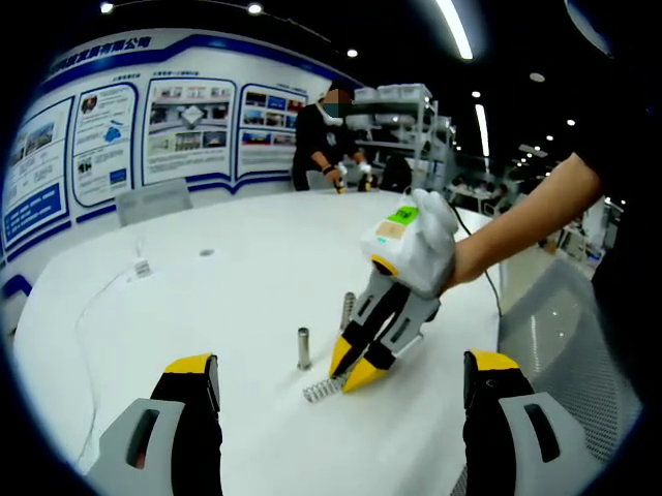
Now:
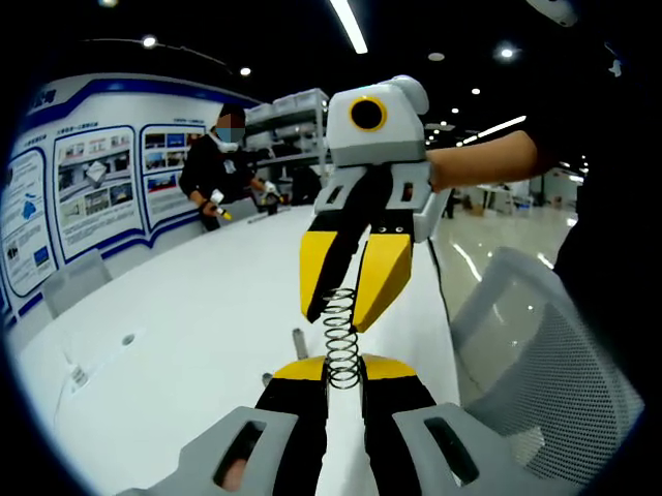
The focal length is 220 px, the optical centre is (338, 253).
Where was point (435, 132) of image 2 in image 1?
[528, 156]
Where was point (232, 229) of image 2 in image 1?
[321, 194]
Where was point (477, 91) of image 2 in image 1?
[572, 122]
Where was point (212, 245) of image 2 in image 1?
[301, 202]
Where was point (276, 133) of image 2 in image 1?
[375, 118]
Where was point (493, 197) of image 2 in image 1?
[569, 238]
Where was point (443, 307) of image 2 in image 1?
[498, 302]
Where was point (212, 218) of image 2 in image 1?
[303, 180]
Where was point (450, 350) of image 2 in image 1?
[495, 335]
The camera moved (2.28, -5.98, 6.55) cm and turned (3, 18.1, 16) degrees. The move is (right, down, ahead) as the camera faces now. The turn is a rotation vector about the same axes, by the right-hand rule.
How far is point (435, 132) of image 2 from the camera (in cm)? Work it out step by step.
Match in image 1: (528, 156)
Lens distortion: too large to triangulate
Depth ≈ 501.9 cm
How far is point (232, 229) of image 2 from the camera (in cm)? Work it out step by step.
Match in image 1: (321, 194)
Lens distortion: too large to triangulate
Depth ≈ 116.1 cm
